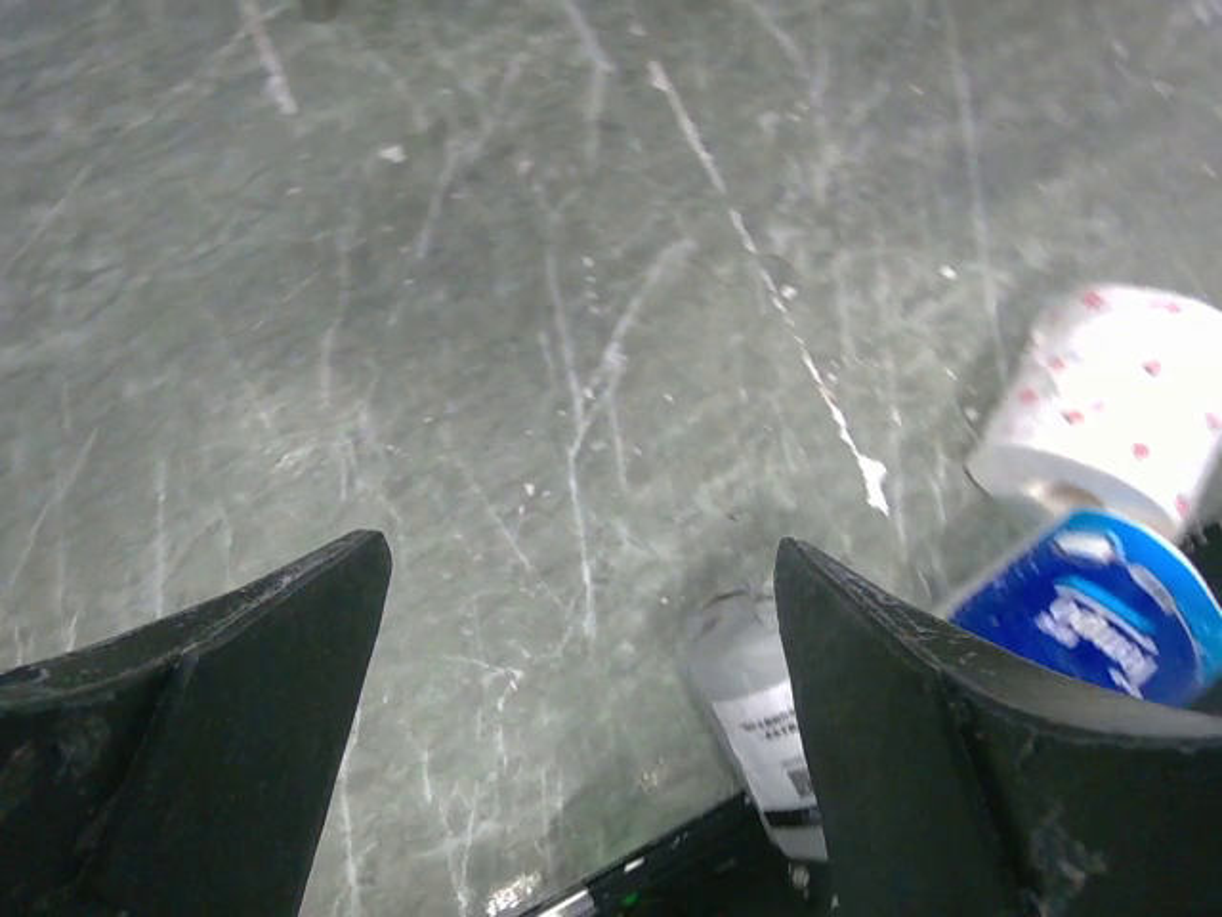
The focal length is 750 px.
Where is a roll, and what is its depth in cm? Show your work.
Pixel: (1104, 421)
Edge pixels: (1083, 502), (1133, 287)
Size in the image = sqrt((1133 - 1083)^2 + (502 - 287)^2) = 221 px
Real size: about 12.3 cm
Depth = focal length * real size / size in the image = 750 * 12.3 / 221 = 41.7 cm
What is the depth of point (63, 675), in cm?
8.0
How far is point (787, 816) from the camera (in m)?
0.35
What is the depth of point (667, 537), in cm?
44.4
